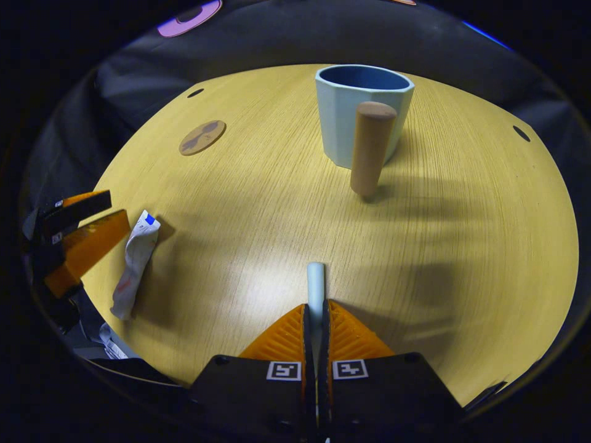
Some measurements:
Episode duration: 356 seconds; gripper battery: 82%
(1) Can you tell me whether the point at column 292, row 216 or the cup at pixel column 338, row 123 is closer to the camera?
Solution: That would be the cup at pixel column 338, row 123.
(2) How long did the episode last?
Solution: 356 seconds
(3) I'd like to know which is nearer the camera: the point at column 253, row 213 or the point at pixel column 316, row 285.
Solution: The point at pixel column 316, row 285, I think.
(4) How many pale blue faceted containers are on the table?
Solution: Just one
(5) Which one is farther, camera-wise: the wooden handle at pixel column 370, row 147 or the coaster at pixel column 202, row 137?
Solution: Probably the coaster.
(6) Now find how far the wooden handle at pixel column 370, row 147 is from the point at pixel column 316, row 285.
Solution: Roughly 11.1 cm.
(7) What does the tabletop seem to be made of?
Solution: It looks like wood or a wood-grain laminate.
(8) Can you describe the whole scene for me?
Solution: A gripper with orange fingers holds a thin, pale stick-like object over a light wood-grain table. A pale blue faceted container stands toward the back with a brown rod-shaped object in front of it, and a flat round brown disc lies to the left. Another orange and black gripper is at the left edge, next to a narrow white packet.
